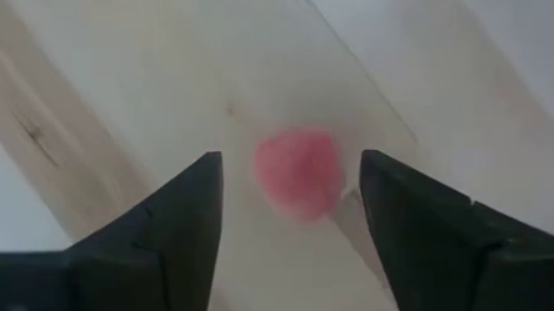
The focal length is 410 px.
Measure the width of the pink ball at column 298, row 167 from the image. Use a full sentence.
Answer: The estimated width of the pink ball at column 298, row 167 is 2.9 centimetres.
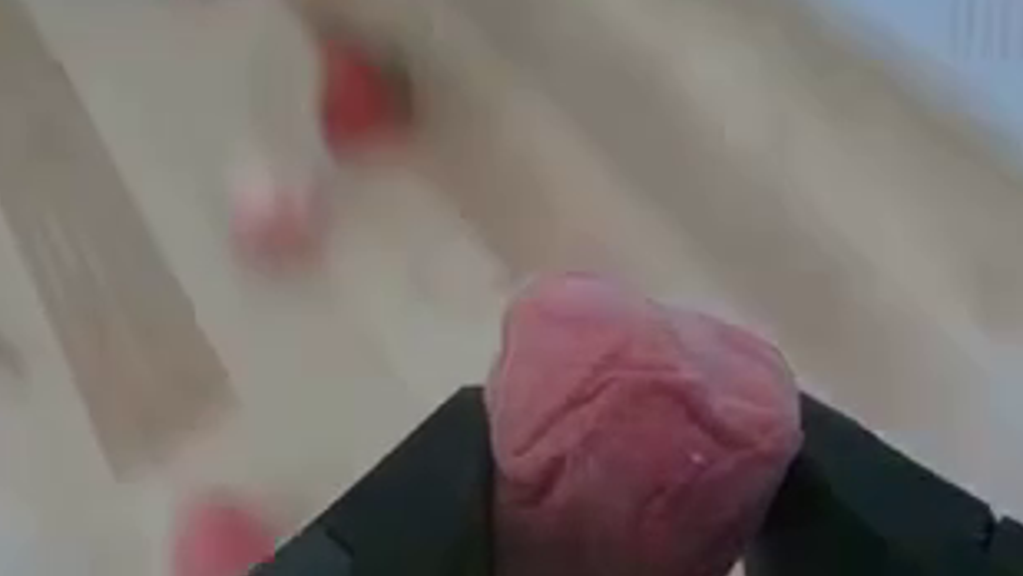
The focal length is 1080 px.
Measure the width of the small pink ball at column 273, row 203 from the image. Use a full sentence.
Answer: The estimated width of the small pink ball at column 273, row 203 is 3.1 centimetres.
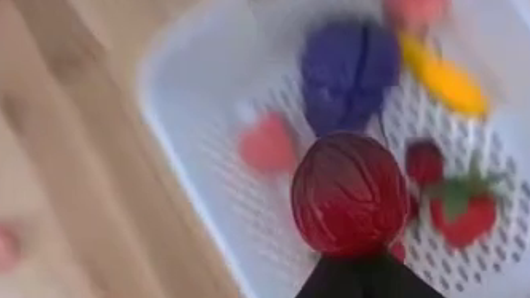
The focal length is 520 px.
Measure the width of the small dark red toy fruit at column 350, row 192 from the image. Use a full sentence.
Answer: The estimated width of the small dark red toy fruit at column 350, row 192 is 2.2 centimetres.
